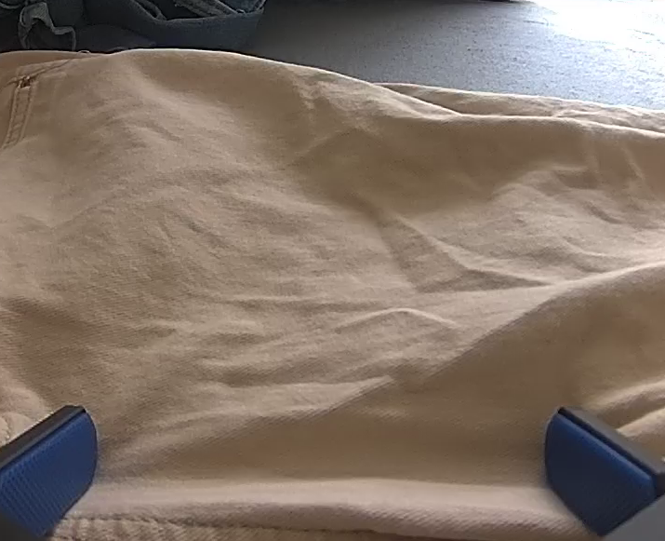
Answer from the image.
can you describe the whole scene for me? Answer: a wrinkled beige garment with stitched seams is spread out and fills most of the view, with a gripper's two blue-padded fingers at the bottom corners. behind it there's a grey surface with some bluish-grey fabric at the top left, and bright light comes in at the top right.
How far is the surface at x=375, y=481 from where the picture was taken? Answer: 143 millimetres
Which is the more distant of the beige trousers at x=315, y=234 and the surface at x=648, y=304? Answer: The beige trousers at x=315, y=234
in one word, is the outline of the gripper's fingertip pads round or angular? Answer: angular
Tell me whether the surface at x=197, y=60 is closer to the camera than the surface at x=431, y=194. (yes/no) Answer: No
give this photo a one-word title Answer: laundry
